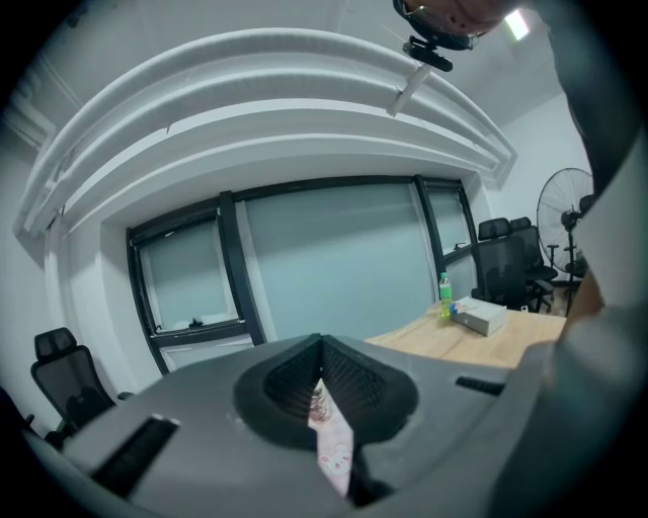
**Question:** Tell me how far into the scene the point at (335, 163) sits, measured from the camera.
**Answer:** Approximately 87.3 cm.

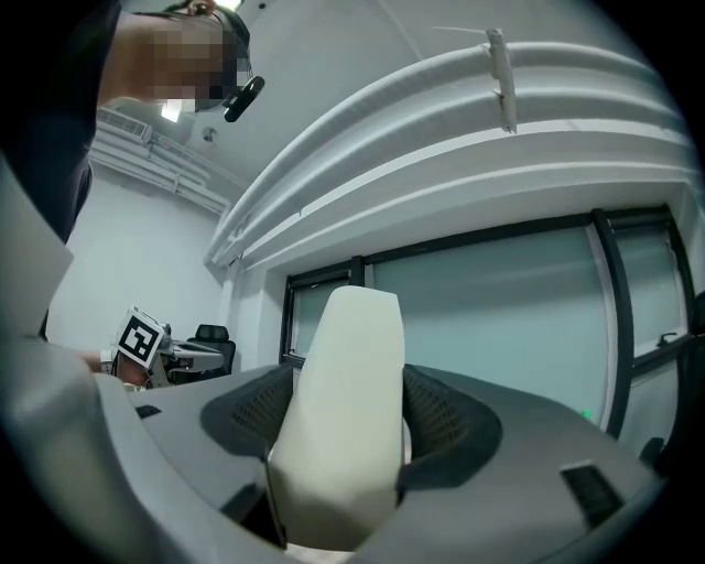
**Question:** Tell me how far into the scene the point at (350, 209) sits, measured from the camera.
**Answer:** Approximately 101.5 cm.

